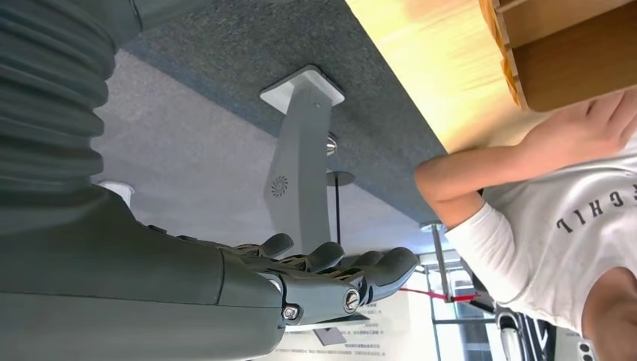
Operator: How far off is the spot at pixel (565, 338) from whoever took this picture?
Options: 1.41 m | 0.85 m
Robot: 1.41 m
Operator: Does the spot at pixel (185, 74) sit beyond the 0.7 m mark from the camera?
Options: No | Yes
Robot: Yes
Operator: Compare the depth of the spot at pixel (399, 162) and the spot at pixel (612, 343). Which is farther?
Options: the spot at pixel (612, 343) | the spot at pixel (399, 162)
Robot: the spot at pixel (399, 162)
Operator: what is distance between the spot at pixel (535, 256) and the spot at pixel (185, 74)
Options: 0.99 m | 1.45 m
Robot: 1.45 m
Operator: Which is nearest the camera out of the spot at pixel (201, 164) and the spot at pixel (439, 113)?
Options: the spot at pixel (201, 164) | the spot at pixel (439, 113)
Robot: the spot at pixel (439, 113)
